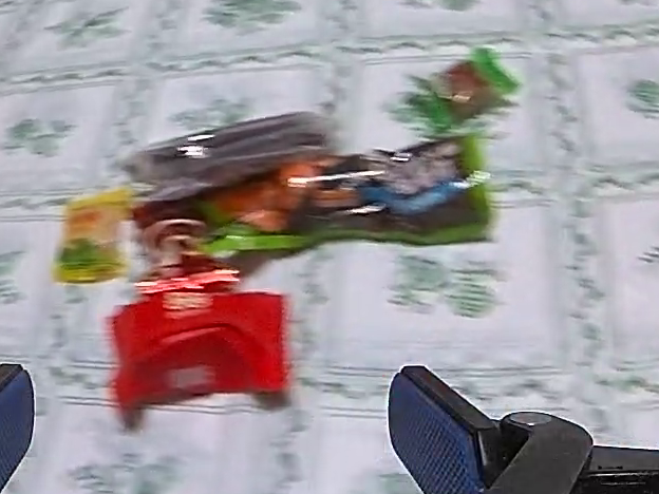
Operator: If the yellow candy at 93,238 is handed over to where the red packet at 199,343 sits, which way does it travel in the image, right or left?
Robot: Right
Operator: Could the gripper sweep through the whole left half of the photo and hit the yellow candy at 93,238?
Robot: Yes
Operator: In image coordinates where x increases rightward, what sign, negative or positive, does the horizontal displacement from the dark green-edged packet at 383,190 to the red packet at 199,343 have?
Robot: Negative
